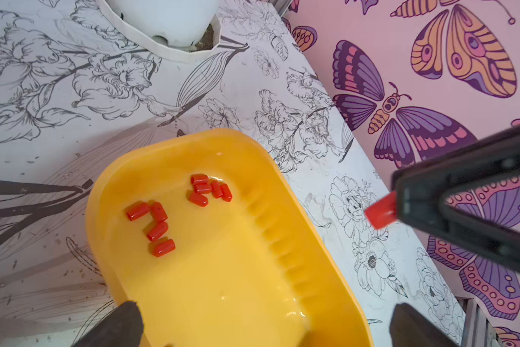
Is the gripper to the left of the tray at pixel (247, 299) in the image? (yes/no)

No.

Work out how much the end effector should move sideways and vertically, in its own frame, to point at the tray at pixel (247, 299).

Left 1.9 cm / down 12.8 cm.

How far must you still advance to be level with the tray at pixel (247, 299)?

10.8 cm.

